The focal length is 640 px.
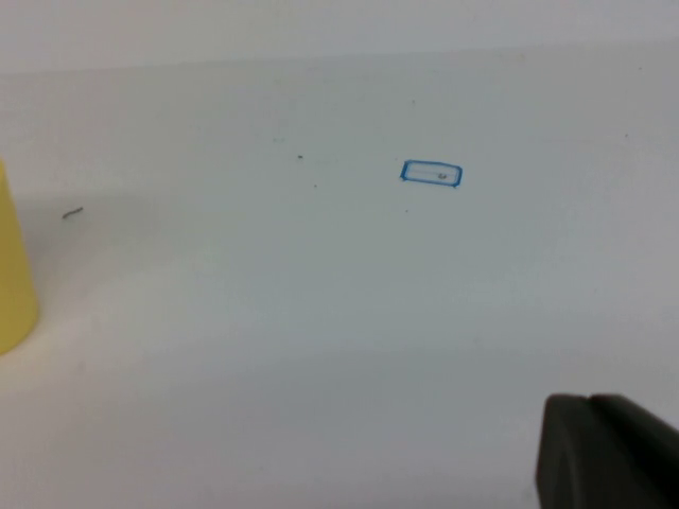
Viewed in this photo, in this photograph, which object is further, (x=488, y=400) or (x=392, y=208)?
(x=392, y=208)

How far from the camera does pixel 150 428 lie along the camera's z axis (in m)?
0.280

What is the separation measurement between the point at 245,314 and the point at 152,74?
308 mm

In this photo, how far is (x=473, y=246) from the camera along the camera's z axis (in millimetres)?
375

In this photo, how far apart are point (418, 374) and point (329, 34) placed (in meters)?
0.377

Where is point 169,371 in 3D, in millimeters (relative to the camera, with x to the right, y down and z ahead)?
(-76, 52, 303)

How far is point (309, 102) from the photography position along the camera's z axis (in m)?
0.515

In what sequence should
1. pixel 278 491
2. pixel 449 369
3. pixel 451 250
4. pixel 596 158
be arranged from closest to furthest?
pixel 278 491 < pixel 449 369 < pixel 451 250 < pixel 596 158

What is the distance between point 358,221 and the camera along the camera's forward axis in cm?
39.4

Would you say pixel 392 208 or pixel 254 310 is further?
pixel 392 208

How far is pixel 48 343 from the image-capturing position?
0.318 m

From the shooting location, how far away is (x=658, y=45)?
585mm

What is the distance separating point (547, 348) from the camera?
316 millimetres

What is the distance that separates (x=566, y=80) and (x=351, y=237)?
0.279m

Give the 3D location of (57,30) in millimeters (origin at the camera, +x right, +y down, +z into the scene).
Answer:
(-233, -199, 553)

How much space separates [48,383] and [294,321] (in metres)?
0.118

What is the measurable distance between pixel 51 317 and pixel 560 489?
11.45 inches

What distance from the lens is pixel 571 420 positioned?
0.101 metres

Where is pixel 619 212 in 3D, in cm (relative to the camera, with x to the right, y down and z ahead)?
(17.9, -3.1, 40.1)

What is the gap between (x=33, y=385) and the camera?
298mm

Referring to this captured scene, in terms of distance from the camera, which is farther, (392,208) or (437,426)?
(392,208)

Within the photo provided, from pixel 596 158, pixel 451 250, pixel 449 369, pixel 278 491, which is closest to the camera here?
pixel 278 491

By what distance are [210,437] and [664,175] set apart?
0.341 metres
